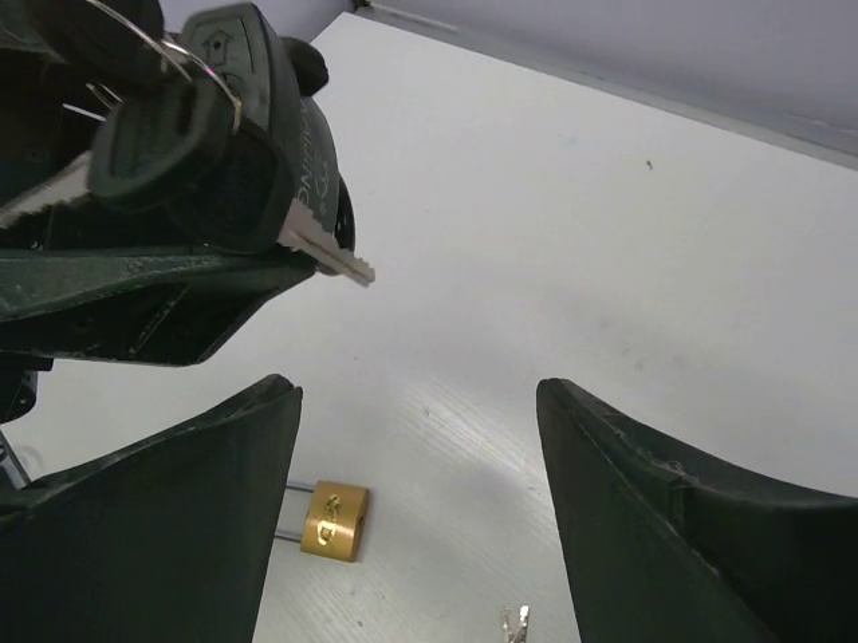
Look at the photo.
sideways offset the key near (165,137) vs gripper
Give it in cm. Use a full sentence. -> Centering the tool tip on the key near (165,137) calls for a sideways translation of 4.4 cm left.
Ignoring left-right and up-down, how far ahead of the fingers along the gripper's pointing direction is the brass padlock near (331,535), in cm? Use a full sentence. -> For the fingertips to be even with the brass padlock near (331,535), the arm must advance 5.3 cm.
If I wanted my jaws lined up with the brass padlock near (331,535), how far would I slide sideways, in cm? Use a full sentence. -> The left/right gap between the gripper fingers and the brass padlock near (331,535) measures 7.1 cm left.
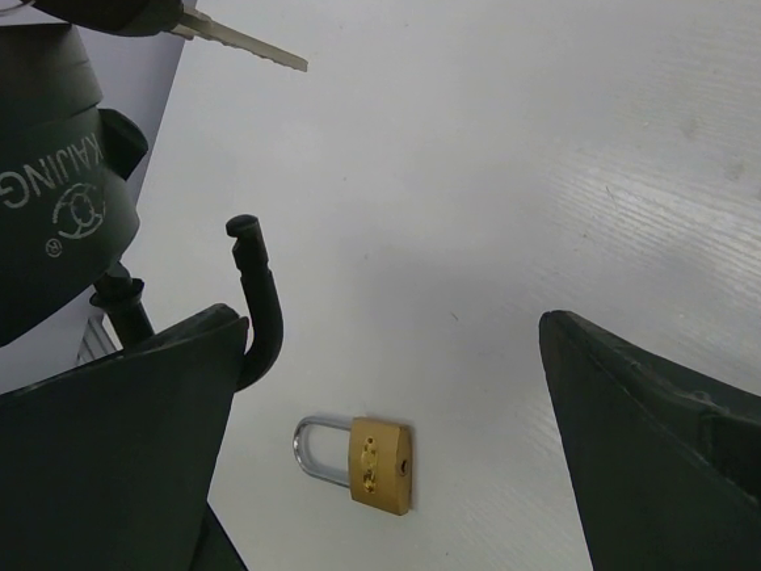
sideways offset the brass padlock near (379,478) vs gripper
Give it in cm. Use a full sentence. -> Centering the tool tip on the brass padlock near (379,478) calls for a sideways translation of 1.2 cm left.
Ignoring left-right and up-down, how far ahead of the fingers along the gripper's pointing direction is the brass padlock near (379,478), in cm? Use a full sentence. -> For the fingertips to be even with the brass padlock near (379,478), the arm must advance 2.4 cm.
